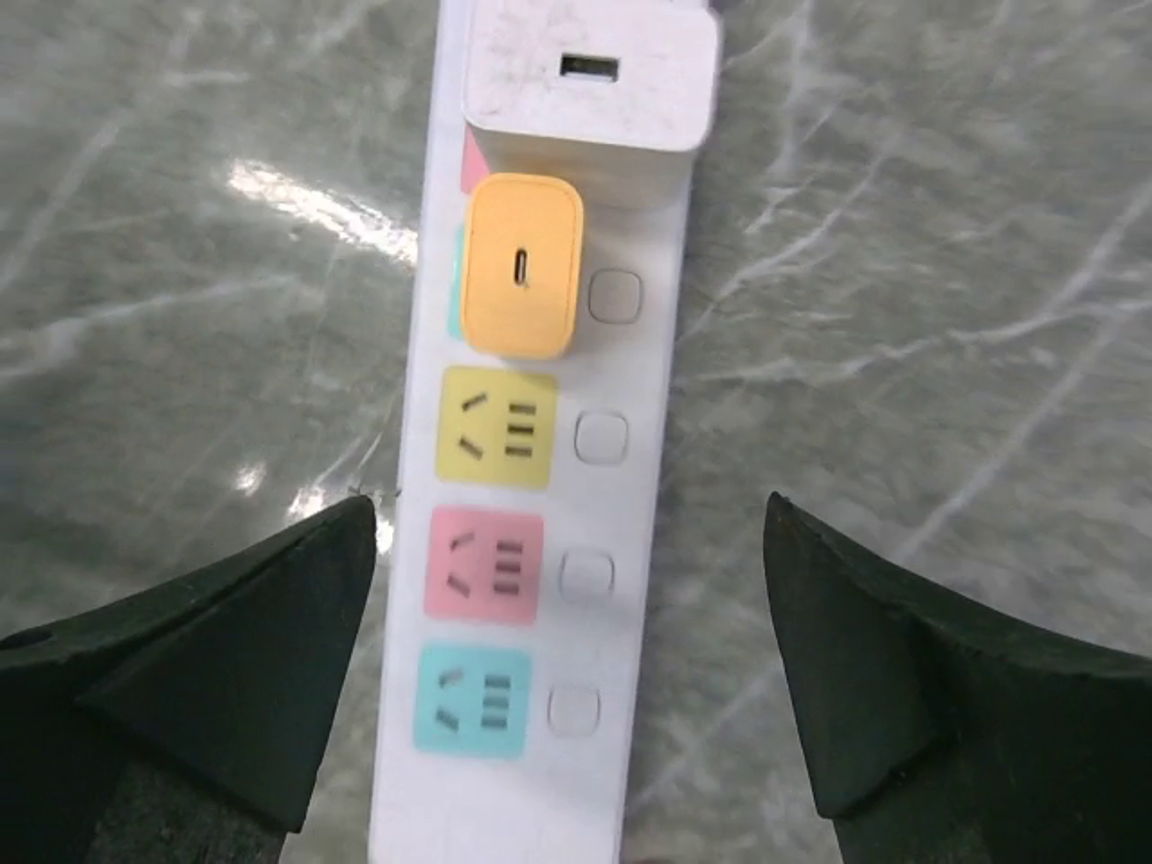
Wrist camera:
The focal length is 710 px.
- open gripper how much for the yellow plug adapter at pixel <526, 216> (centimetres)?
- 2.7 centimetres or so.
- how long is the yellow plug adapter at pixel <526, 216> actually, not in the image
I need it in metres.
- It measures roughly 0.042 metres.
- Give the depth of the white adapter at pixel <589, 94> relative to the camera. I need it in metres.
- Approximately 0.150 metres.
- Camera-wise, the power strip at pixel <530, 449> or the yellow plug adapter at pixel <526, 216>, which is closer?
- The yellow plug adapter, I think.
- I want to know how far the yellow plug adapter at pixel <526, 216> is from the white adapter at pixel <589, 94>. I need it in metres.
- Around 0.031 metres, point to point.
